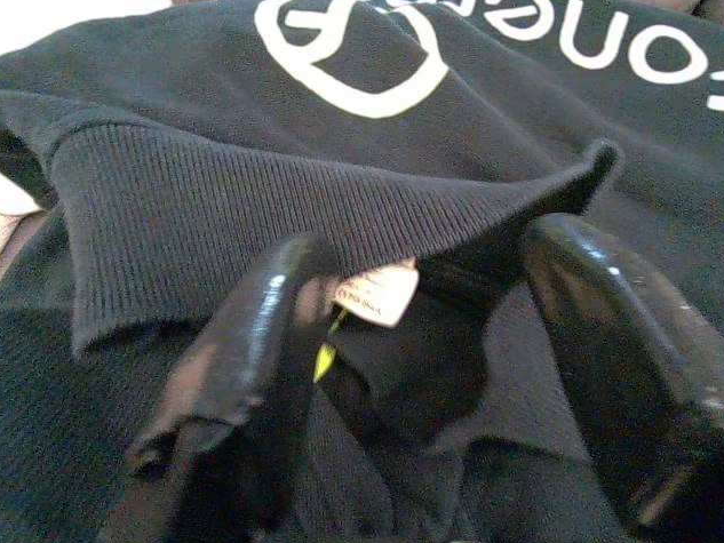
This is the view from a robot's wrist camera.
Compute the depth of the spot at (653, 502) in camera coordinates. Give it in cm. 6.2 centimetres or so.
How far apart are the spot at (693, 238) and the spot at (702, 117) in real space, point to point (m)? Approximately 0.056 metres.
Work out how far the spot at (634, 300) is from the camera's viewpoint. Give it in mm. Somewhere near 66 millimetres.
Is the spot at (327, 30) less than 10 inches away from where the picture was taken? yes
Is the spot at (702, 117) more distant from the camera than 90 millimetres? yes
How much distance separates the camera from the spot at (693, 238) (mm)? About 134 millimetres.
